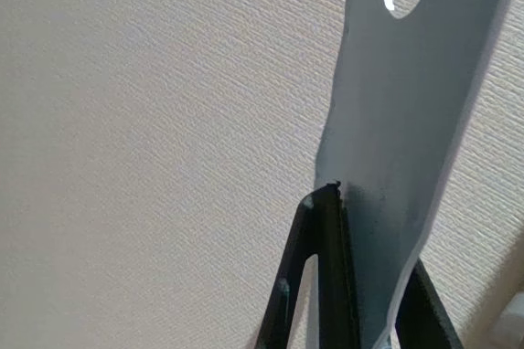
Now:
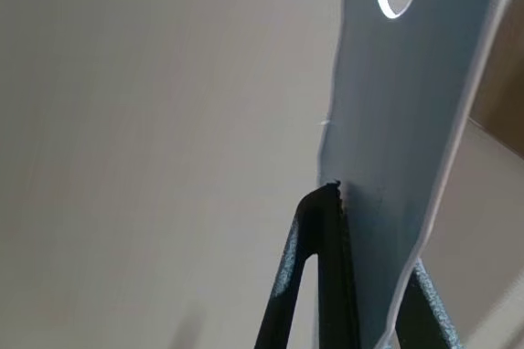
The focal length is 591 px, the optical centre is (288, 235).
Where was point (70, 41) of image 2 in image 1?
out of view
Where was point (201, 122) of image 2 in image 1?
out of view
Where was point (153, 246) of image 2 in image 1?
out of view
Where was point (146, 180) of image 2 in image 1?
out of view
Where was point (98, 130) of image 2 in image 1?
out of view
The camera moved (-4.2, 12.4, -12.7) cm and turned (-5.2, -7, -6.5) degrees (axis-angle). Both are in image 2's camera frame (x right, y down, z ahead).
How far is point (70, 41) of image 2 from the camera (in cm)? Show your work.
Same point in image 1: out of view, so can't triangulate
Depth ≈ 58.5 cm
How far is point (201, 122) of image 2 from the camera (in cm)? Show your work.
Same point in image 1: out of view, so can't triangulate
Depth ≈ 46.4 cm
